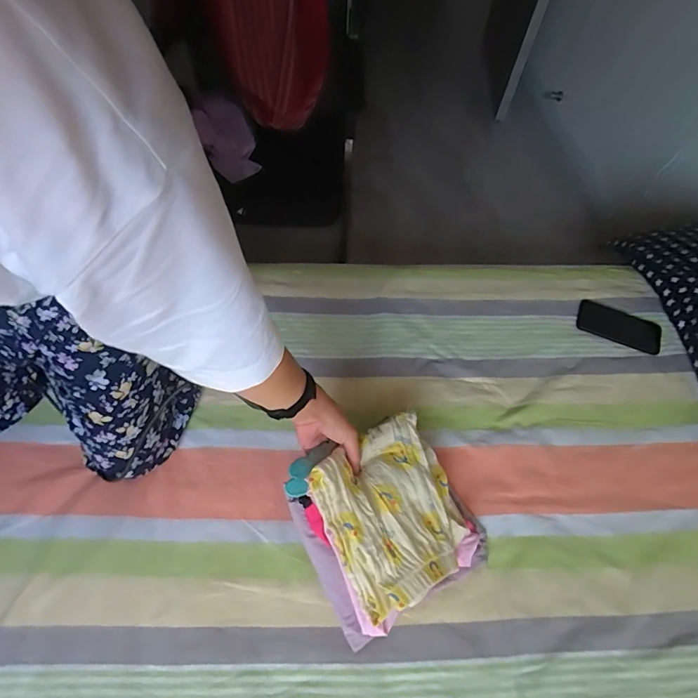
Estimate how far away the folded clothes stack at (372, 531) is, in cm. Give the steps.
Opposite edges: (322, 442), (414, 606)
True size across the view ≈ 26.7 cm
Size in the image = √((414 - 322)² + (606 - 442)²) = 188 px
Focal length ≈ 430 px
Depth = focal length × true size / size in the image = 430 × 26.7 / 188 = 61.1 cm
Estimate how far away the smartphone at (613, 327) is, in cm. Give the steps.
Opposite edges: (577, 312), (660, 342)
True size across the view ≈ 18.6 cm
Size in the image = √((660 - 577)² + (342 - 312)²) = 88 px
Depth = focal length × true size / size in the image = 430 × 18.6 / 88 = 90.9 cm
